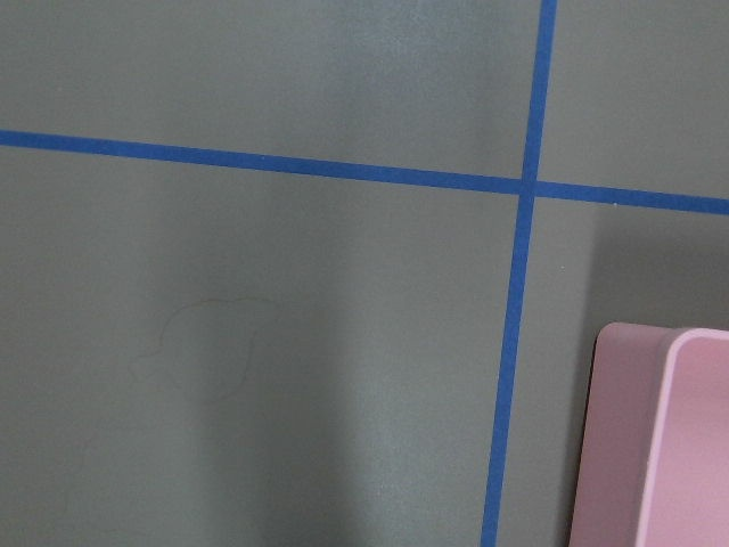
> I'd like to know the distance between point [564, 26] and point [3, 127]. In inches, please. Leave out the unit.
14.8
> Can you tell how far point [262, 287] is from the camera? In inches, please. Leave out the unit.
13.7
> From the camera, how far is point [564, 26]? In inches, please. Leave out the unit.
13.3
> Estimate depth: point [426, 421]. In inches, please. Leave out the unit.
13.6
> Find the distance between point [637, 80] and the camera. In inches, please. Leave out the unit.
13.2
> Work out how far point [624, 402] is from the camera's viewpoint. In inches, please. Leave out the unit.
11.1
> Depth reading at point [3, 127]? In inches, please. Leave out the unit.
13.8
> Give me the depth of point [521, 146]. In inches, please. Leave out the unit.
13.4
